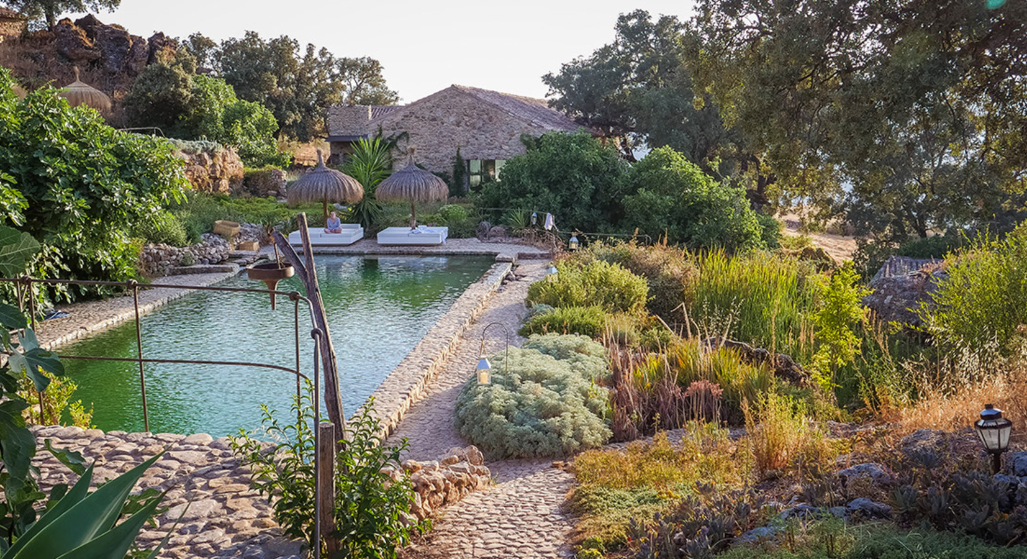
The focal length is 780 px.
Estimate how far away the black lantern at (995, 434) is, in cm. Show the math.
Endpoints: (988, 403), (995, 473)
Real span ≈ 32.6 cm
Span in pixels = √((995 - 988)² + (473 - 403)²) = 70 px
Depth = focal length × real span / span in pixels = 780 × 32.6 / 70 = 363.3 cm
